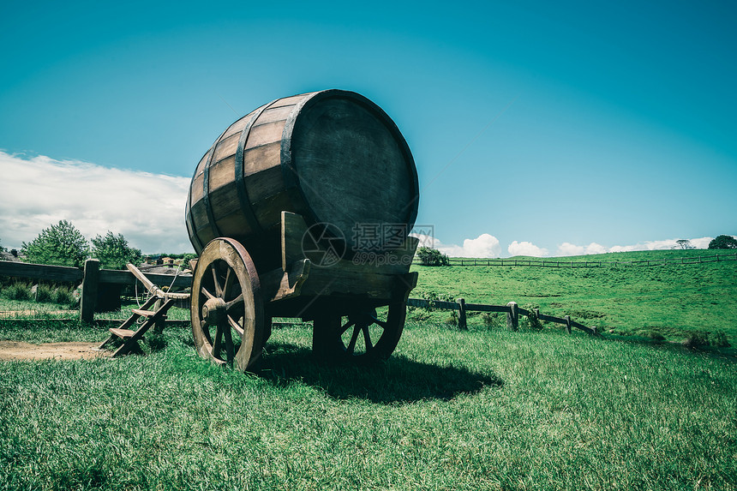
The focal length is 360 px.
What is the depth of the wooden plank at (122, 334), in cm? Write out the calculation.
Opposite edges: (109, 330), (135, 333)
True size ≈ 36.8 cm
Size in the image = √((135 − 109)² + (333 − 330)²) = 26 px
Distance from the camera = focal length × true size ÷ size in the image = 360 × 36.8 ÷ 26 = 509.5 cm
